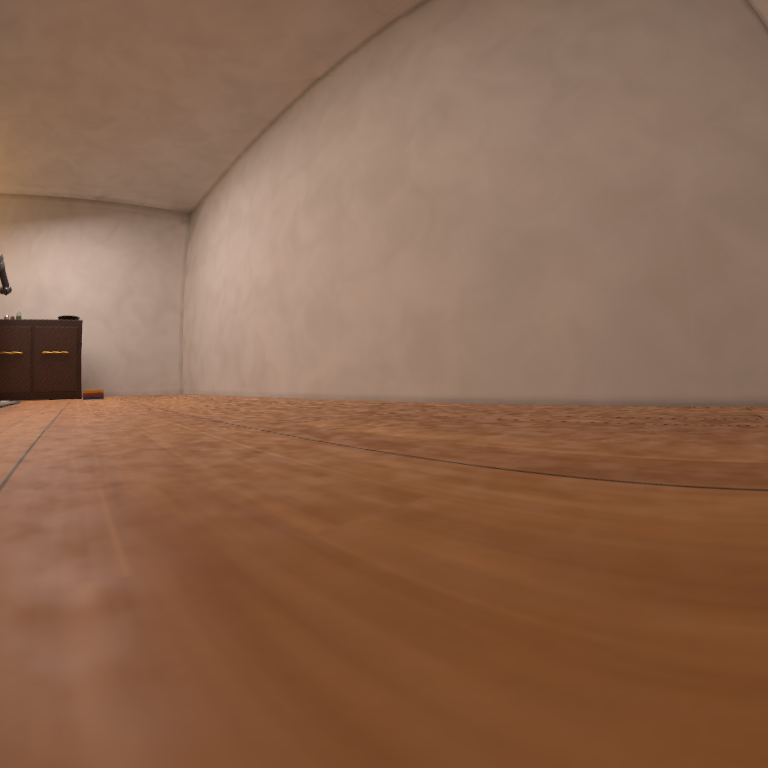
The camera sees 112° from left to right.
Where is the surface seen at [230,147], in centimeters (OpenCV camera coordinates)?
(-167.3, -257.7, 352.0)

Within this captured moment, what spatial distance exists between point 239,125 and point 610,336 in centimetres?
380.6

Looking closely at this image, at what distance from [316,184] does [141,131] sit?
2.262 metres

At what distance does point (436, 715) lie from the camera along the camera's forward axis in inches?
3.66

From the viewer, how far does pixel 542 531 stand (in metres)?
0.244

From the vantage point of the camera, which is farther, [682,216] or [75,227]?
[75,227]

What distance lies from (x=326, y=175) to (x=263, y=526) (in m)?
2.762

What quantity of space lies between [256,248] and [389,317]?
1.883 m

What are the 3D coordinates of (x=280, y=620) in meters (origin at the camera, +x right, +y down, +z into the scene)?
(-0.047, 0.106, 0.151)

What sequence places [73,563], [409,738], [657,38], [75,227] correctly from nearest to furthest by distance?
[409,738] < [73,563] < [657,38] < [75,227]

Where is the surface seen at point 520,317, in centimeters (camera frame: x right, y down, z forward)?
(56.5, -27.5, 154.3)

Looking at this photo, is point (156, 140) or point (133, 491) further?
point (156, 140)

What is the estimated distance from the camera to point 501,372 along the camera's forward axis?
63.67 inches

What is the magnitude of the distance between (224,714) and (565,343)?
5.055 feet

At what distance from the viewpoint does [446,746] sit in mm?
79

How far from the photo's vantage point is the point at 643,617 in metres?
0.125

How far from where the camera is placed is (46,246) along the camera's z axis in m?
3.545

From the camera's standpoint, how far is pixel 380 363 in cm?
214.7

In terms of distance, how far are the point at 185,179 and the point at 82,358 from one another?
103.61 inches

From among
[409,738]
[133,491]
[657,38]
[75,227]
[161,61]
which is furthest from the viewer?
[75,227]

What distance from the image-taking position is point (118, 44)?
5.464 ft

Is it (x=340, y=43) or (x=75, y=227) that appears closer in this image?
(x=340, y=43)

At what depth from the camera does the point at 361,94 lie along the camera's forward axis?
223.3 cm
